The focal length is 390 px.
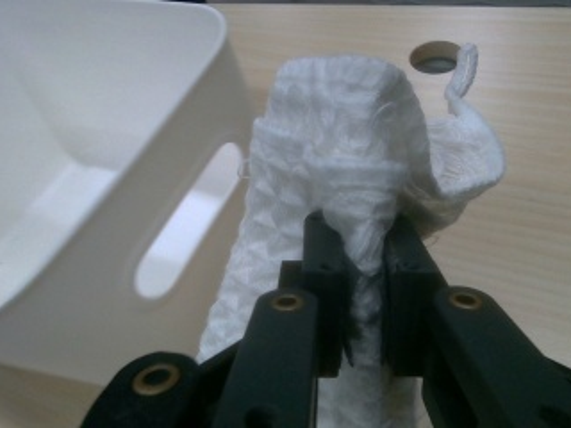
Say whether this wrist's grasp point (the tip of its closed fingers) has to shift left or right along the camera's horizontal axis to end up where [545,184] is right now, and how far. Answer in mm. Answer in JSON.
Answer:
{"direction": "right", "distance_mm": 162}

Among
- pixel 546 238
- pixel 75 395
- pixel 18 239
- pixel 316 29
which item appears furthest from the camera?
pixel 316 29

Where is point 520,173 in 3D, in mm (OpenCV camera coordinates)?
(168, -29, 264)

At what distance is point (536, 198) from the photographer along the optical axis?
0.822 ft

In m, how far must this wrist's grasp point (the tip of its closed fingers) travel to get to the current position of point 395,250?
0.032

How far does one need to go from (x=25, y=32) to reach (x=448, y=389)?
39.0 cm

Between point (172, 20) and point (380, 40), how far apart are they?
22.0 cm

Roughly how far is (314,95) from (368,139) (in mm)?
19

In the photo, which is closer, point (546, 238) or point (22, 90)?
point (546, 238)

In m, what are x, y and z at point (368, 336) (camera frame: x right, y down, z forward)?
(0.018, 0.026, 0.083)

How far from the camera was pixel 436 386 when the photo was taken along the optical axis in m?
0.067

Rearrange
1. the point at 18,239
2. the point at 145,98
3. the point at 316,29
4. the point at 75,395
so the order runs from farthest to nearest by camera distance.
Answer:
the point at 316,29
the point at 18,239
the point at 145,98
the point at 75,395

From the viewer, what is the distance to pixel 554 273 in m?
0.222

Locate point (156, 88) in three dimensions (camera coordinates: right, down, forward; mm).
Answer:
(-99, -97, 307)

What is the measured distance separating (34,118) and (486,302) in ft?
1.326

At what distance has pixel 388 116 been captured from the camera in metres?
0.087

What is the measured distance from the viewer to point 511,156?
0.273 meters

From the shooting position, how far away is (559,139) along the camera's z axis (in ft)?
0.885

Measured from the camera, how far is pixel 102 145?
1.224 feet

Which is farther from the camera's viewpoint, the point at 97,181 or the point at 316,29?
the point at 316,29

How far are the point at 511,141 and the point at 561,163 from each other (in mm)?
37

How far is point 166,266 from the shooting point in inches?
11.63

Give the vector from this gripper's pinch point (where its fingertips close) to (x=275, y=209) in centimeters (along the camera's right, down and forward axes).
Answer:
(-2.1, -0.8, 0.2)

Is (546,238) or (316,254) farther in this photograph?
(546,238)

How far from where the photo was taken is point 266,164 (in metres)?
0.112

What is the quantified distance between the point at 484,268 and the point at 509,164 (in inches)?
3.43

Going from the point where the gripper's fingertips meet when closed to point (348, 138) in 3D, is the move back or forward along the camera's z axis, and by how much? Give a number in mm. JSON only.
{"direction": "back", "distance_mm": 22}
